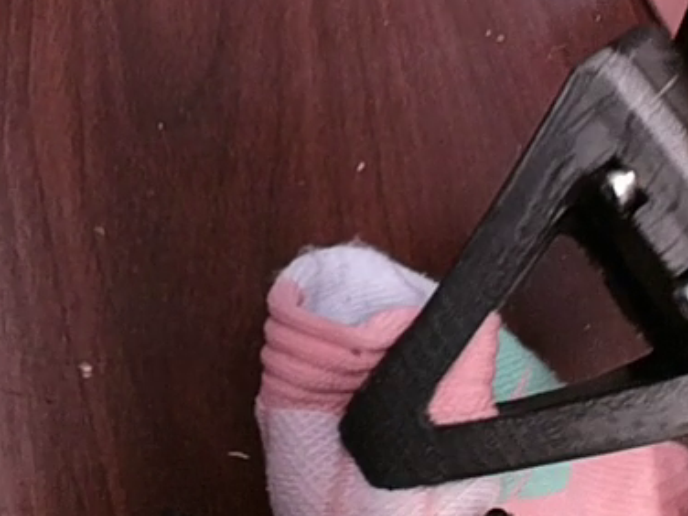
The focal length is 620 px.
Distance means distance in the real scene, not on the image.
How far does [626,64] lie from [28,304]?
4.44 inches

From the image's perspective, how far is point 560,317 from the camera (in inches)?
6.81

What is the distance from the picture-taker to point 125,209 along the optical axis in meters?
0.122

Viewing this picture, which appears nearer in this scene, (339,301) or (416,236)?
(339,301)

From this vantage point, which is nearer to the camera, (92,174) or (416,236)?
(92,174)

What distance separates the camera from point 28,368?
10.3 centimetres

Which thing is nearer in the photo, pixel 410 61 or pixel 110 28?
pixel 110 28

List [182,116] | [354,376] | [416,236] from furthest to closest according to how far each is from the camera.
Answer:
1. [416,236]
2. [182,116]
3. [354,376]

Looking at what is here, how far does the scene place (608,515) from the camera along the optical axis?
144 millimetres

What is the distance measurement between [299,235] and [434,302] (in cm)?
4.7

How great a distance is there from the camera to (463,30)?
19.4cm

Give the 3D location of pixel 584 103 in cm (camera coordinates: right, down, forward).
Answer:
(3.8, -2.4, 9.0)

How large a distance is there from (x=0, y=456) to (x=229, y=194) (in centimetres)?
7.3

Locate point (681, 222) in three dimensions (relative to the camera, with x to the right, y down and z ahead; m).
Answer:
(0.051, -0.005, 0.085)

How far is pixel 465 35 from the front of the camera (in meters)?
0.194

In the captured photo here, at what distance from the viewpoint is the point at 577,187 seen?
94mm

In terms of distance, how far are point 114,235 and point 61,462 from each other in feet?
0.151

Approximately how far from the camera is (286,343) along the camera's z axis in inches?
4.70

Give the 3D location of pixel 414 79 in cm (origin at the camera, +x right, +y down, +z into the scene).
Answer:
(2.1, -5.2, 17.4)

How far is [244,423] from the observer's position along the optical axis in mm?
120

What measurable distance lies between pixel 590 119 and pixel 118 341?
0.093 meters

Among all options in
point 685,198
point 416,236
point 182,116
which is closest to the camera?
point 685,198

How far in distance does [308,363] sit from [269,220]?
0.119 ft
